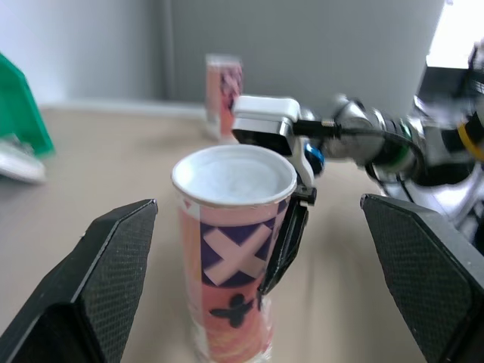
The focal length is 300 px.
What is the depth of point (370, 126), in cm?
31.7
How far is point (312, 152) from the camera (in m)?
0.295
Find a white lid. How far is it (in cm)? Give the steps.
Location: (228, 175)
Opposite edges: (172, 175), (296, 175)
Size in pixels = 296 − 172 = 124 px
Actual size ≈ 6.8 cm
Distance from the camera = focal length × actual size / size in pixels = 300 × 6.8 / 124 = 16.5 cm
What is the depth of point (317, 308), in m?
0.259
